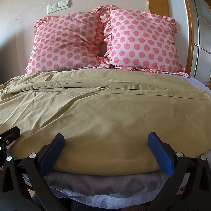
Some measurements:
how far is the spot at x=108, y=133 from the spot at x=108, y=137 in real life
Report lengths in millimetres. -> 6
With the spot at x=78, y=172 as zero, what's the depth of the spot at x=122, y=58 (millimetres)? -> 322
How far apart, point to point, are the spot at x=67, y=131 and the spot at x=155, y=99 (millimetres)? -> 166
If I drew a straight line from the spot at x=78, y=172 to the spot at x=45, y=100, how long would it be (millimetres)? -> 162
